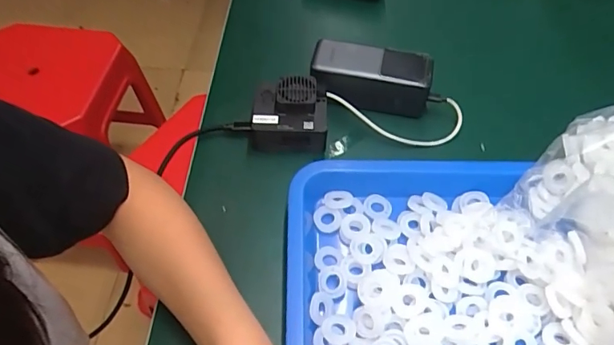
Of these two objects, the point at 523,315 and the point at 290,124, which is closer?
the point at 523,315

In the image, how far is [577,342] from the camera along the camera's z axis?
364mm

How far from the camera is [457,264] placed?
0.400 m

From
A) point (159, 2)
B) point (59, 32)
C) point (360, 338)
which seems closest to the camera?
point (360, 338)

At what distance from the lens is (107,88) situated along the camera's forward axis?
1063 millimetres

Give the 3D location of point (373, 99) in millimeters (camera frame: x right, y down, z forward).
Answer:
(72, -79, 512)

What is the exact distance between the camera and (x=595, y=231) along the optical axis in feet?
1.296

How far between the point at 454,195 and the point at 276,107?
196 millimetres

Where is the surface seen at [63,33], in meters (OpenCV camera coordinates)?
(-0.533, -0.305, 1.036)

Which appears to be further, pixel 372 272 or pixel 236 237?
pixel 236 237

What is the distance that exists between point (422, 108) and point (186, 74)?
1201mm

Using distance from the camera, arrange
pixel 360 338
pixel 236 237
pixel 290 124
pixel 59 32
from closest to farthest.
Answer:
pixel 360 338 → pixel 236 237 → pixel 290 124 → pixel 59 32

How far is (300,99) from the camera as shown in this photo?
1.577 feet

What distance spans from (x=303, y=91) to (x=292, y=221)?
0.462 feet

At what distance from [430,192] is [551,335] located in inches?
6.14

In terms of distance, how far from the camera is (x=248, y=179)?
0.469 metres

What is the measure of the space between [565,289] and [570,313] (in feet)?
0.061

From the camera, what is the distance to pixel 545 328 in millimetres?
380

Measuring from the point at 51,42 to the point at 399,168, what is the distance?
0.938 meters

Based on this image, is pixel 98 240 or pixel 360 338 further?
pixel 98 240

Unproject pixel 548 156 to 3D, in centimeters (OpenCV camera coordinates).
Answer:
(22.3, -1.5, 43.6)

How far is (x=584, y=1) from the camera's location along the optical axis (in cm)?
73.5

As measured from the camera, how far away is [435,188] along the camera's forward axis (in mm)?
455
